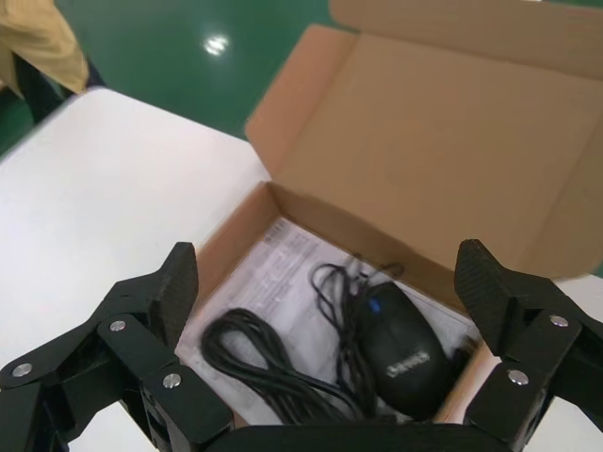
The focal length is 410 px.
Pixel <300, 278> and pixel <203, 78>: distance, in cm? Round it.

approximately 184 cm

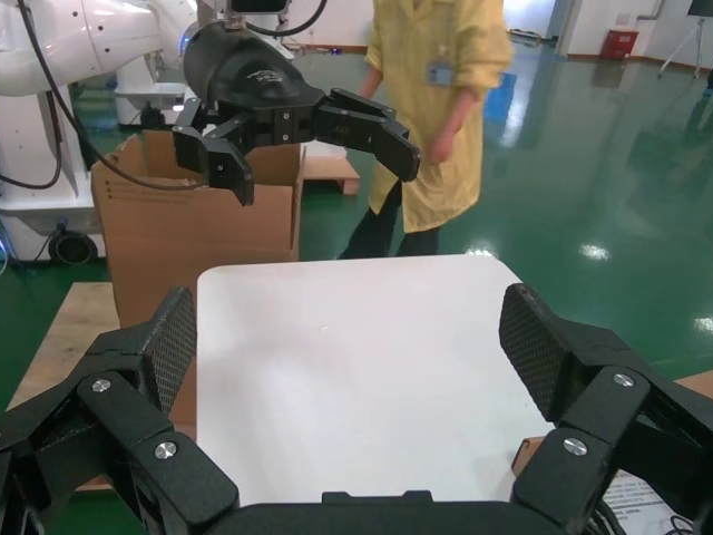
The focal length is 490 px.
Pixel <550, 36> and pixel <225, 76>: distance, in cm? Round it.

approximately 773 cm

